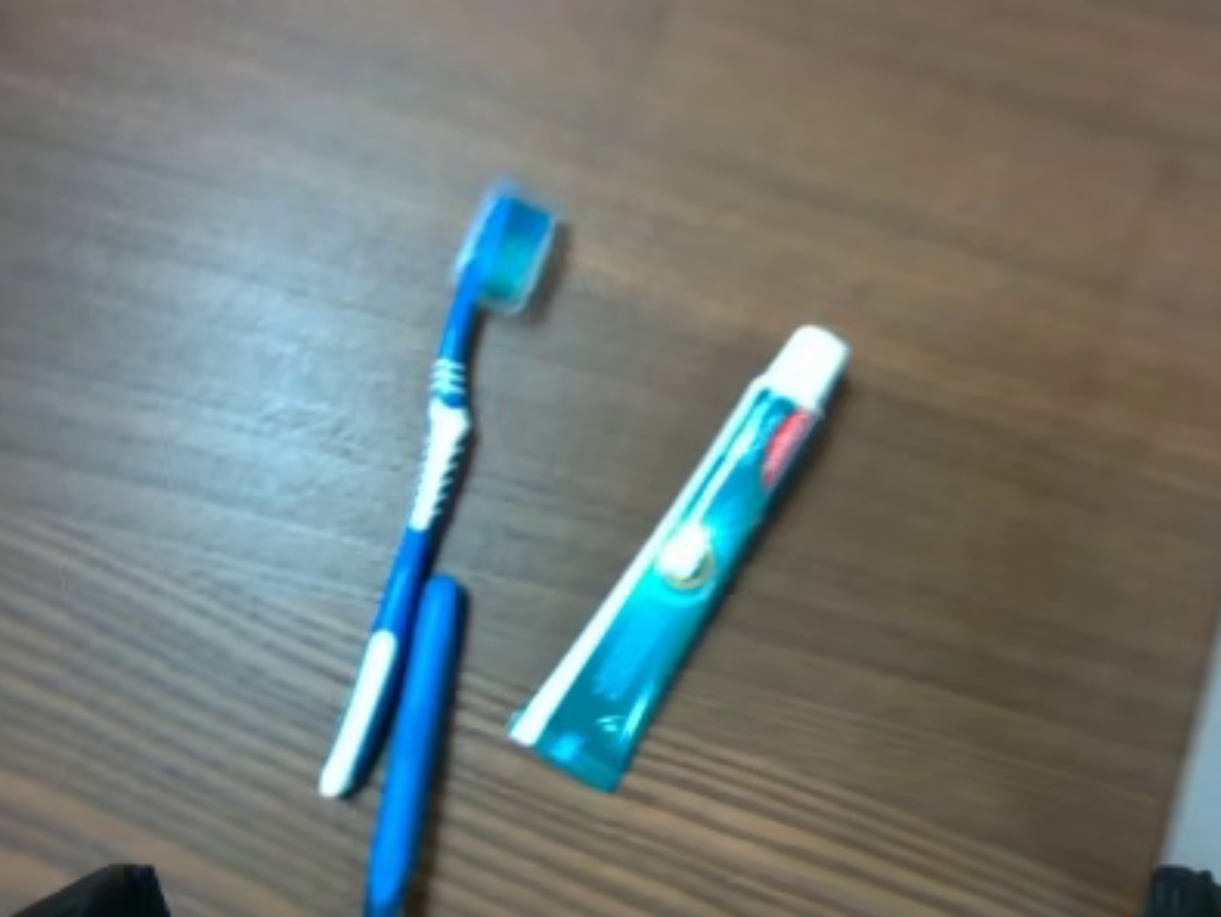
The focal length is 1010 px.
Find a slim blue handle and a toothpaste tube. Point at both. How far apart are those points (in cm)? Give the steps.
Slim blue handle: at (438, 633), depth ≈ 28.4 cm
Toothpaste tube: at (581, 723), depth ≈ 28.5 cm
Offset across the image ≈ 4.7 cm
Depth offset = 28.5 - 28.4 = 0.1 cm
Distance = sqrt(offset across the image^2 + depth offset^2) = sqrt(4.7^2 + 0.1^2) = 4.7 cm
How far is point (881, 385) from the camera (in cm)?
30.4
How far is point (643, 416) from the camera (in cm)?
30.2
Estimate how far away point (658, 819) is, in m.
0.288
